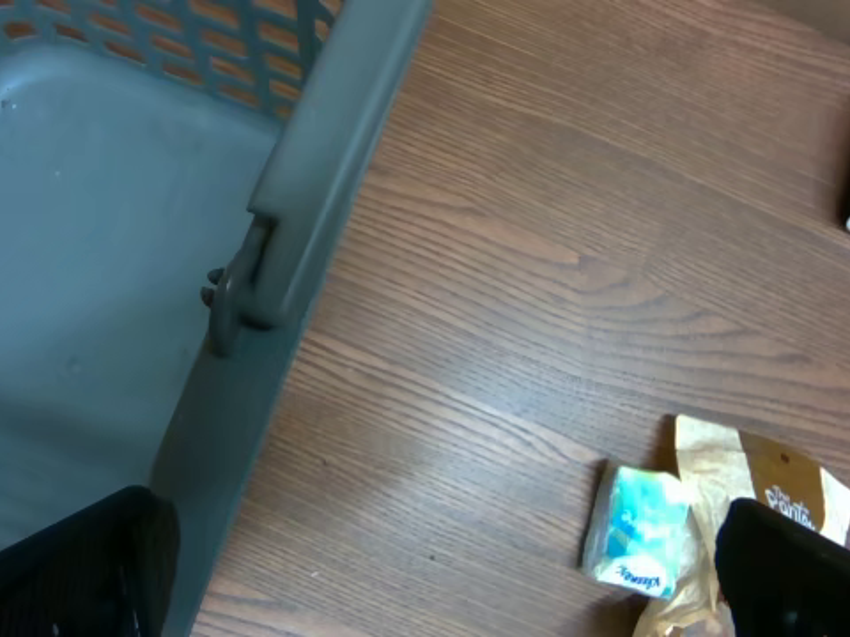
left or right: which way does the grey basket at pixel (91, 122) go to reach the teal packet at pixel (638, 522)?
Answer:
right
Is the measured width of the teal packet above 10 cm? Write 1 for yes and 0 for no.
Answer:
0
Down or up in the picture: which way must the grey basket at pixel (91, 122) go to end up at the teal packet?
Answer:
down
